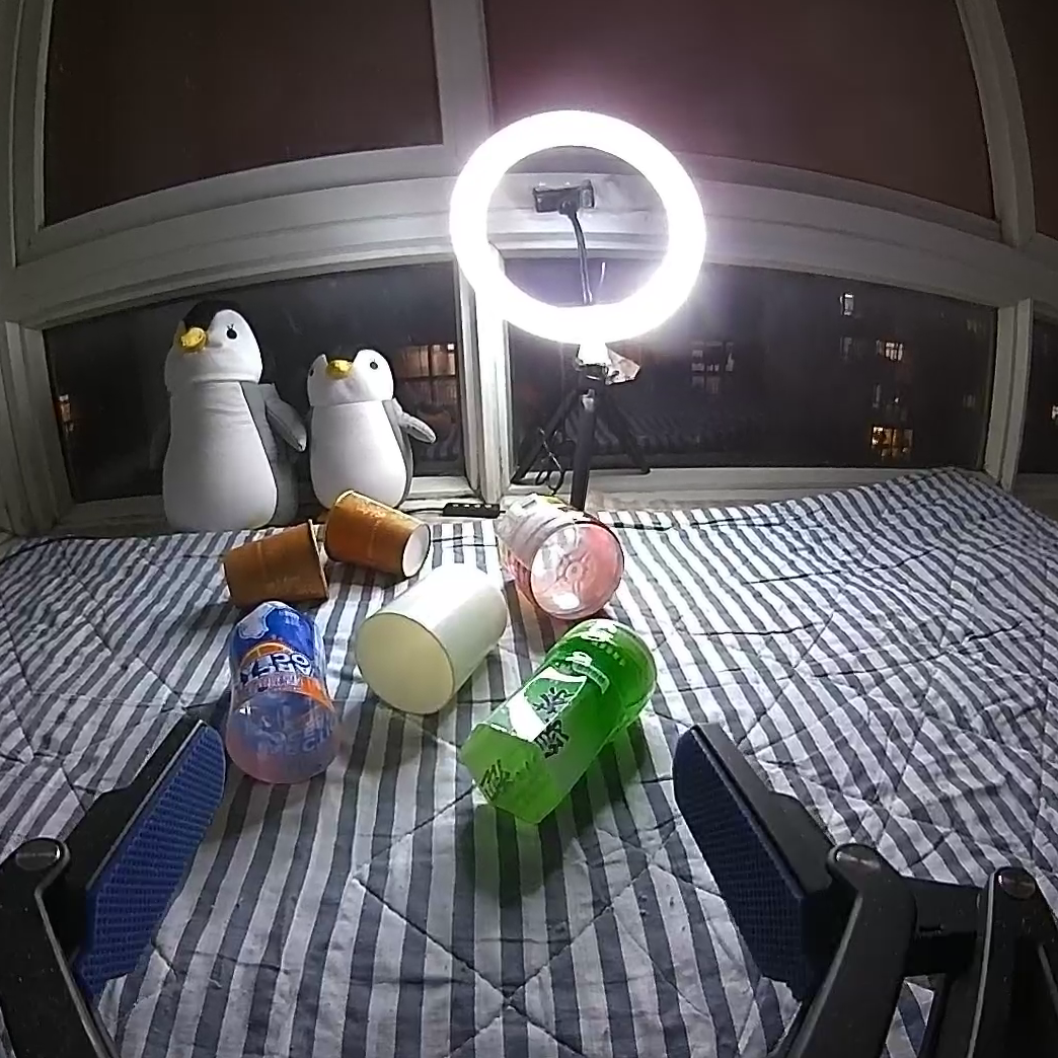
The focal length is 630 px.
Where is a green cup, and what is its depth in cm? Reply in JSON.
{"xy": [560, 714], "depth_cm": 30.6}
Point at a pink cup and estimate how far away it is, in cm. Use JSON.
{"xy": [560, 555], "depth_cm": 48.2}
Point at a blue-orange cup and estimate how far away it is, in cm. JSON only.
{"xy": [278, 693], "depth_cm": 33.1}
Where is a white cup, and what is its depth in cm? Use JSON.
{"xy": [432, 649], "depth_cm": 38.2}
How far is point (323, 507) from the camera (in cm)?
79.4
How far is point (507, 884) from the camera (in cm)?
27.1
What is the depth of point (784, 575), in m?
0.541
